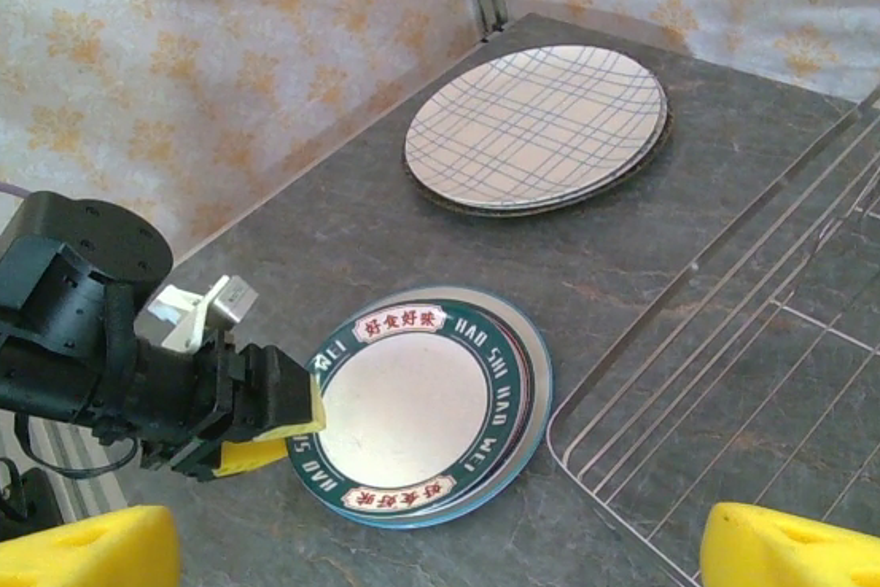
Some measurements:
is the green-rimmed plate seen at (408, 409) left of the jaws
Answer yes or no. Yes
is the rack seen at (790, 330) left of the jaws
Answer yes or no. No
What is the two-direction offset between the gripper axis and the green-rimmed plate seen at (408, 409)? Left: 0.023 m and down: 0.208 m
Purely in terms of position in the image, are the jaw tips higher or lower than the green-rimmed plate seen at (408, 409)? Lower
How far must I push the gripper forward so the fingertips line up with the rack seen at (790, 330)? 0.316 m
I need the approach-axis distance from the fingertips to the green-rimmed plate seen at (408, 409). 0.319 m
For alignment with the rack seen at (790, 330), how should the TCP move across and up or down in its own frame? Right: 0.249 m and down: 0.138 m
